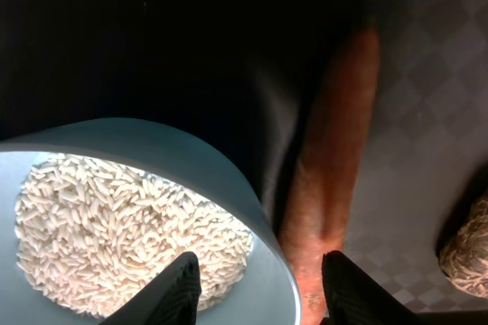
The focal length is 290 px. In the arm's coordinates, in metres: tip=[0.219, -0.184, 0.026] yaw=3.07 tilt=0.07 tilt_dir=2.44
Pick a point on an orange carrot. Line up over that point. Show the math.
Orange carrot: pixel (312, 234)
Going straight down, the gripper lands at: (255, 203)
Offset right in the picture: about 0.020 m
Offset up in the picture: about 0.000 m
Picture right, in the arm's axes = (cos(yaw), sin(yaw)) = (cos(3.07), sin(3.07)) = (-0.997, 0.072)
Picture up, in the arm's axes = (-sin(yaw), cos(yaw)) = (-0.072, -0.997)
Move = offset right * picture right + offset up * picture up = 0.020 * (-0.997, 0.072) + 0.000 * (-0.072, -0.997) = (-0.020, 0.001) m
Target = tip + move = (0.219, -0.184) + (-0.020, 0.001) = (0.199, -0.183) m
Distance to move = sqrt((-0.020)^2 + 0.001^2) = 0.02002 m
Lined up before the move (within 0.02 m)? 0.02002 >= 0.02, so no
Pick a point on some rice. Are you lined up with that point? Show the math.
Rice: pixel (109, 220)
Going straight down, the gripper lands at: (255, 203)
Offset right in the picture: about -0.056 m
Offset up in the picture: about 0.002 m
Picture right, in the arm's axes = (cos(yaw), sin(yaw)) = (cos(3.07), sin(3.07)) = (-0.997, 0.072)
Picture up, in the arm's axes = (-sin(yaw), cos(yaw)) = (-0.072, -0.997)
Move = offset right * picture right + offset up * picture up = -0.056 * (-0.997, 0.072) + 0.002 * (-0.072, -0.997) = (0.056, -0.006) m
Target = tip + move = (0.219, -0.184) + (0.056, -0.006) = (0.275, -0.190) m
Distance to move = sqrt(0.056^2 + (-0.006)^2) = 0.056 m
Lined up (within 0.02 m)? 0.056 >= 0.02, so no
